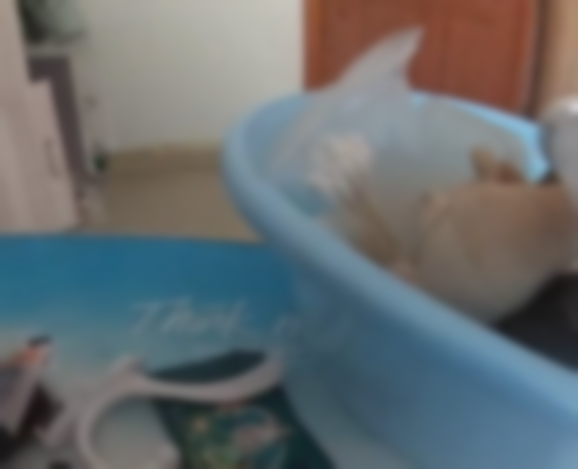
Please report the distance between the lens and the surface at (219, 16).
138.6 cm
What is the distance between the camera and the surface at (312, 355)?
20.1 cm
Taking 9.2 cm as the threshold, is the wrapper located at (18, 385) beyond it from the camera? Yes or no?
yes
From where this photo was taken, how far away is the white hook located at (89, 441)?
14.5 cm
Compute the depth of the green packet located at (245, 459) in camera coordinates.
14.7 cm
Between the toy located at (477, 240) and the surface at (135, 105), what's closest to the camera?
the toy located at (477, 240)
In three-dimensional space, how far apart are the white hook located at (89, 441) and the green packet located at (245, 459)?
5.9 cm
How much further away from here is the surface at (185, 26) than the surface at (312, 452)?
123.5 cm
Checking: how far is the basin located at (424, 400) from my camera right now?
12.7 cm
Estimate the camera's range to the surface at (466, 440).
12.7 cm
